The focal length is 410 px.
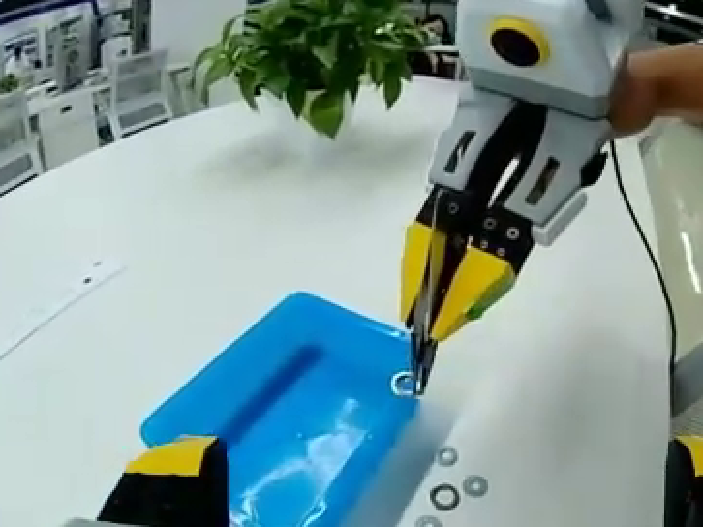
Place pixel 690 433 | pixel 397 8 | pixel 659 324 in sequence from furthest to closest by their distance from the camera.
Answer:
pixel 397 8, pixel 659 324, pixel 690 433

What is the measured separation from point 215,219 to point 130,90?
2556 mm

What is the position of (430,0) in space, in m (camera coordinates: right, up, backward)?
(0.924, 3.706, -4.850)

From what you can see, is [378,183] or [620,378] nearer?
[620,378]

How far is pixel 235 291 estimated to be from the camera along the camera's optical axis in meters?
0.405

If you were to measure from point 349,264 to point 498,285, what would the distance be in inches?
11.09

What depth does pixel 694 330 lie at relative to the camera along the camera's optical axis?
51.27 inches

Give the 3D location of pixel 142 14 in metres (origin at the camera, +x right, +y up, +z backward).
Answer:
(-2.654, 2.816, -3.717)

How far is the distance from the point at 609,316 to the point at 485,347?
0.147 metres

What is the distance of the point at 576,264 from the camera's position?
433 mm

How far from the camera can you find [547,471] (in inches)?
8.89

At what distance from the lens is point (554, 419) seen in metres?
0.261

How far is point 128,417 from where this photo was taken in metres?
0.273

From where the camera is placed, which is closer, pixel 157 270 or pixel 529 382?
pixel 529 382

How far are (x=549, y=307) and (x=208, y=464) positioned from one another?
0.364 m

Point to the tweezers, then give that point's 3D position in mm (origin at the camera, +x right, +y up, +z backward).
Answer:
(421, 347), at (33, -41, -193)

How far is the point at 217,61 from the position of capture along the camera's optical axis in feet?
1.903

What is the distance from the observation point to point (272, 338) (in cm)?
30.0
